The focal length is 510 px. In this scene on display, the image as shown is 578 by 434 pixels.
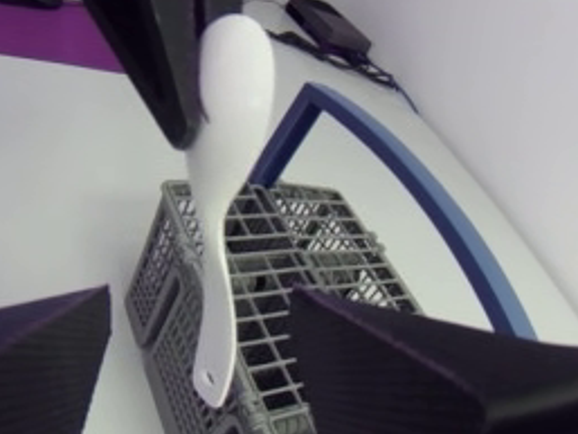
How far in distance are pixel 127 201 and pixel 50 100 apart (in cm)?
17.8

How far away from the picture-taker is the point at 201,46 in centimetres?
10.1

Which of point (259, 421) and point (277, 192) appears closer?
point (259, 421)

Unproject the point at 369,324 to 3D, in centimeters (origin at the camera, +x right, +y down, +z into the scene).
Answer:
(1.4, 1.9, 8.7)

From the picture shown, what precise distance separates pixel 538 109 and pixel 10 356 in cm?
88.6

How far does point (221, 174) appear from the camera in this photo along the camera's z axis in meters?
0.106

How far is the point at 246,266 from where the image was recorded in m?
0.301

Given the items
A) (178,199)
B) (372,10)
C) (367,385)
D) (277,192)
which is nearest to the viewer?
(367,385)

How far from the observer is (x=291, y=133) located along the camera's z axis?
0.321 meters

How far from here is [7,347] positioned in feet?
0.211

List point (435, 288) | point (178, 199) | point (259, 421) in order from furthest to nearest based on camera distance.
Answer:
1. point (435, 288)
2. point (178, 199)
3. point (259, 421)

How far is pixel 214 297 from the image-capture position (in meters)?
0.138

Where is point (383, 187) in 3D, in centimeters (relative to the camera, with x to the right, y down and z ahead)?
(13.3, -3.9, 71.1)

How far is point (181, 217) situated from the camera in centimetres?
29.8

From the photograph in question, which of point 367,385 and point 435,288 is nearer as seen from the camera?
point 367,385

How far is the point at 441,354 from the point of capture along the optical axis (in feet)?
0.231

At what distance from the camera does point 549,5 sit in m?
0.752

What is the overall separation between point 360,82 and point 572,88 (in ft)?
1.457

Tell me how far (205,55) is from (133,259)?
1.117 feet

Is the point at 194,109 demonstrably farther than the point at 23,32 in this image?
No

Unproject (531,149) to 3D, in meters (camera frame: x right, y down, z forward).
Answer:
(0.420, -0.104, 0.802)

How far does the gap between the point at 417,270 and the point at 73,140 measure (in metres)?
0.413

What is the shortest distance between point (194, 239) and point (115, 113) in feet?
1.122
